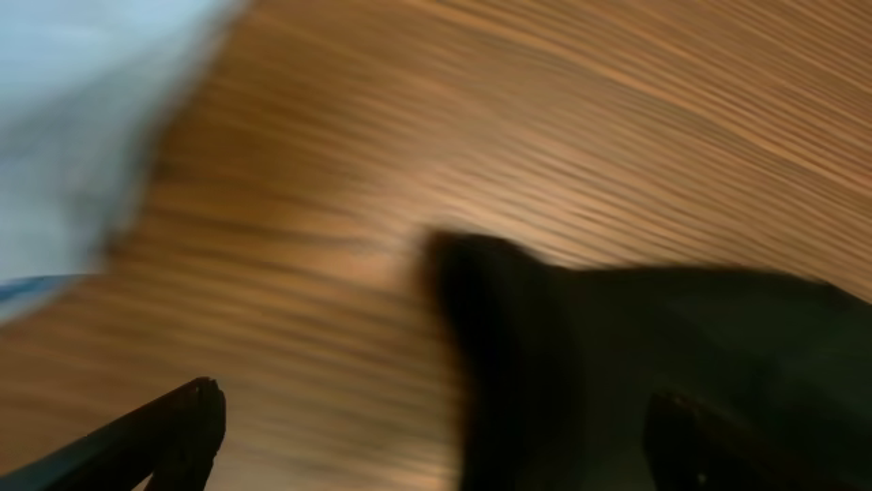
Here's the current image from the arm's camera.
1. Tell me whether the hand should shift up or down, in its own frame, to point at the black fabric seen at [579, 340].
down
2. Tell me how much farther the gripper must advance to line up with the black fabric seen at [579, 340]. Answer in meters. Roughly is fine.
0.07
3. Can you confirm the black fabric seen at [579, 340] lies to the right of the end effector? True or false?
True.
